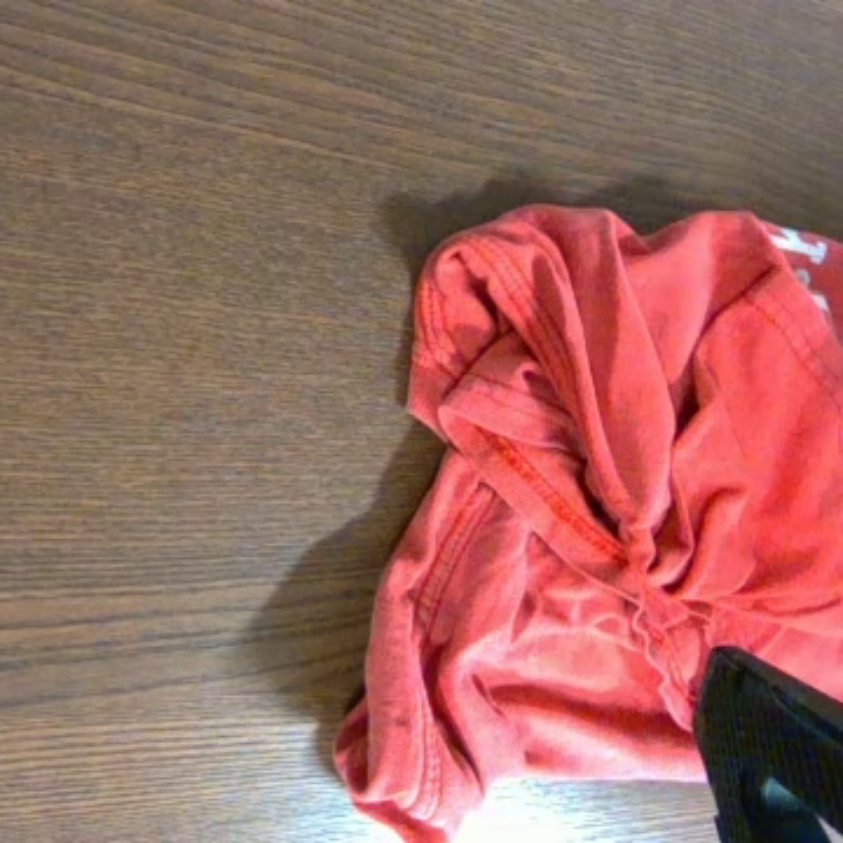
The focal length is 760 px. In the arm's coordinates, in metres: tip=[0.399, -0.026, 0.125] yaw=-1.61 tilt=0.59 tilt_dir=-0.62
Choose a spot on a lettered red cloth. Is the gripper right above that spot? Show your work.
Lettered red cloth: pixel (698, 401)
Spot straight below the gripper: (169, 550)
Error right in the picture ~ 0.172 m
Error up in the picture ~ 0.047 m
Picture right, in the arm's axes = (cos(yaw), sin(yaw)) = (cos(-1.61), sin(-1.61)) = (-0.039, -0.999)
Picture up, in the arm's axes = (-sin(yaw), cos(yaw)) = (0.999, -0.039)
Move = error right * picture right + error up * picture up = 0.172 * (-0.039, -0.999) + 0.047 * (0.999, -0.039) = (0.040, -0.174) m
Target = tip + move = (0.399, -0.026) + (0.040, -0.174) = (0.439, -0.200) m
Length of the move = sqrt(0.040**2 + (-0.174)**2) = 0.179 m
Lined up (within 0.02 m)? 0.179 >= 0.02, so no
